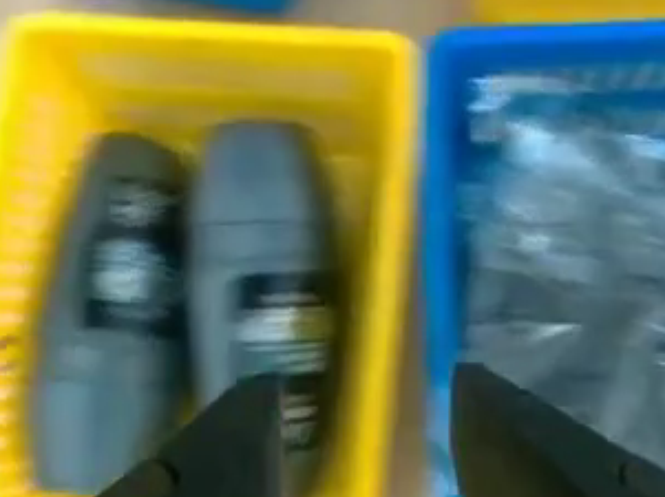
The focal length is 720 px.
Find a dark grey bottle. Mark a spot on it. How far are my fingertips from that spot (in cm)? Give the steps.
Where the fingertips would meet: pixel (361, 388), depth ~ 11.0 cm
Dark grey bottle: pixel (109, 369), depth ~ 19.0 cm
Ahead = object depth - fingertip depth = 19.0 - 11.0 = 8.0 cm
Right of the fingertips ~ -5.9 cm
Down from the fingertips ~ 0.9 cm
Straight-line distance = sqrt(ahead**2 + right**2 + down**2) = sqrt(8.0**2 + (-5.9)**2 + 0.9**2) = 10.0 cm
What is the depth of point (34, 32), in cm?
19.5
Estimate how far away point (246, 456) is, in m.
0.075
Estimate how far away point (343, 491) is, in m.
0.198
